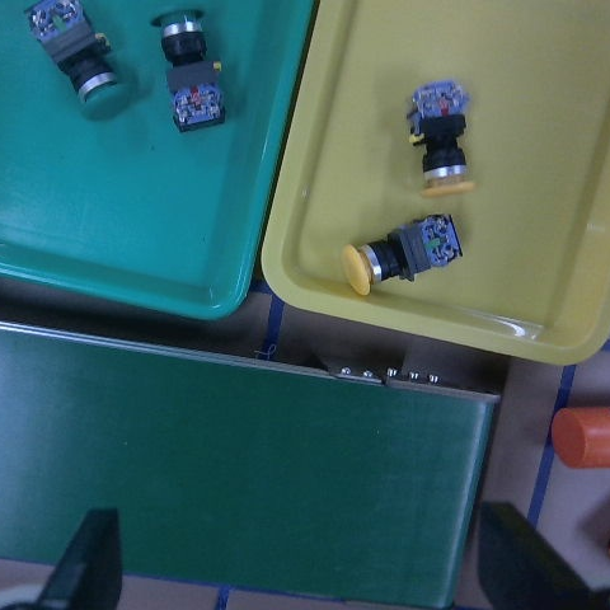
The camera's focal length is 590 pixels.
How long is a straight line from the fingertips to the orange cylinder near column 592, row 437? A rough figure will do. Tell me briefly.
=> Estimated at 36 cm.
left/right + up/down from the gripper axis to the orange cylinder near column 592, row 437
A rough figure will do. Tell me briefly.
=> It's 24 cm to the right and 7 cm down.
